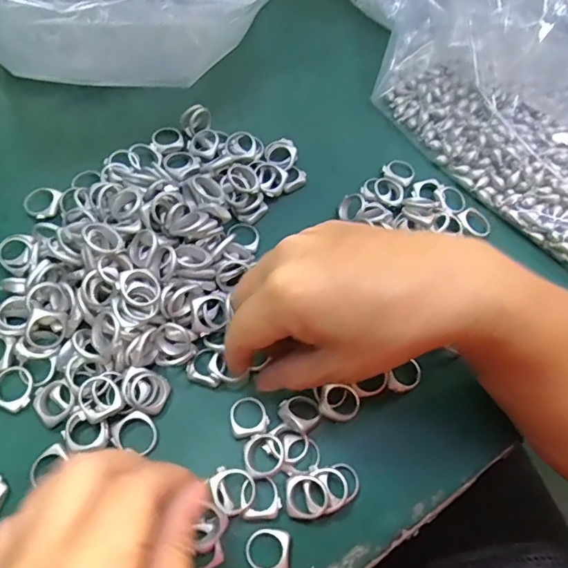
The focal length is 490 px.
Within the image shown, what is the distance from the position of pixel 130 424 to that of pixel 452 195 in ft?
0.844

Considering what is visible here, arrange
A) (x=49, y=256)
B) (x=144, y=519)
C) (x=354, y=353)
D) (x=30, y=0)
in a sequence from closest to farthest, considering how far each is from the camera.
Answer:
(x=144, y=519)
(x=354, y=353)
(x=30, y=0)
(x=49, y=256)

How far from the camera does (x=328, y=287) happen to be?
0.654ft

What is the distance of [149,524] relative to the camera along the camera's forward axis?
0.601 ft

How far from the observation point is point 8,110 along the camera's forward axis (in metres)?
0.349

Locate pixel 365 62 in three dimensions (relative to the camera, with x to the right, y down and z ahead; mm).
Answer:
(65, -176, 390)

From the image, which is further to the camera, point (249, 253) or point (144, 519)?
point (249, 253)

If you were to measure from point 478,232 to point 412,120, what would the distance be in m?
0.103

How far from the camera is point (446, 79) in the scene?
0.385m

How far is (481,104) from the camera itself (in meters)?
0.373

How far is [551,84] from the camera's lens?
0.367 metres

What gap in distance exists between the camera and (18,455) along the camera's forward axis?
25.2cm

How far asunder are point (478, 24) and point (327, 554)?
35.7 centimetres

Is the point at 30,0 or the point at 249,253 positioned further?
the point at 249,253

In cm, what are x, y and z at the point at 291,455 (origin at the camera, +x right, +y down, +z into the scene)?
(0.4, 9.2, 26.4)

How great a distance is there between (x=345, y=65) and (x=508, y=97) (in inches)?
5.00

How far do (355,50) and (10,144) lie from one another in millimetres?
269

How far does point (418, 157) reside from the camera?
36.1 centimetres

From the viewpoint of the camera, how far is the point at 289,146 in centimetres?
34.6

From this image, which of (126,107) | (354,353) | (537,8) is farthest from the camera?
(126,107)

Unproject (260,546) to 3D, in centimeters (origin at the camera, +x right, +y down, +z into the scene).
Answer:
(-1.2, 13.0, 24.4)

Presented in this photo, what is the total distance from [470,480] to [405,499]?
3.8 cm

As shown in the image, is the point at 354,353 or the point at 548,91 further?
the point at 548,91
